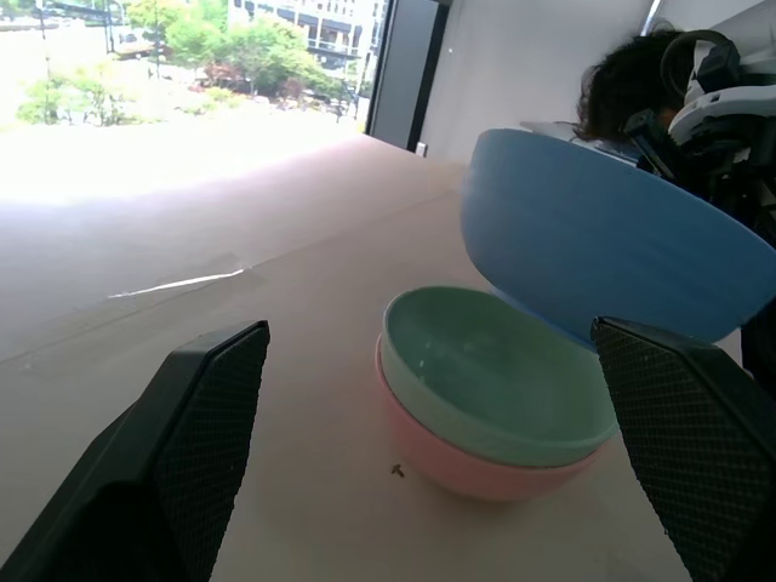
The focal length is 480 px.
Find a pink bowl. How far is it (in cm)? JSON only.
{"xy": [456, 458], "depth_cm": 21.7}
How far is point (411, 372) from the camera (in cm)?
21.6
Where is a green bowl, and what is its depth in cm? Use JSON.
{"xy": [491, 377], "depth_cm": 30.6}
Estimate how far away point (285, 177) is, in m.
0.608
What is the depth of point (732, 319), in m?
0.182
